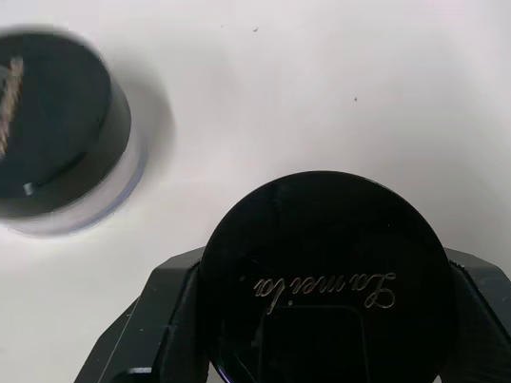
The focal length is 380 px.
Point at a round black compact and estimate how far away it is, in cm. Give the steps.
Pixel: (326, 303)
Edges: (198, 302), (454, 302)
Apparent size = 454 - 198 = 256 px
Actual size ≈ 5.0 cm
Depth = focal length * actual size / apparent size = 380 * 5.0 / 256 = 7.4 cm
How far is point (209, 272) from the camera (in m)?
0.074
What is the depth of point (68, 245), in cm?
11.4
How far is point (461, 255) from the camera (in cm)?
8.3
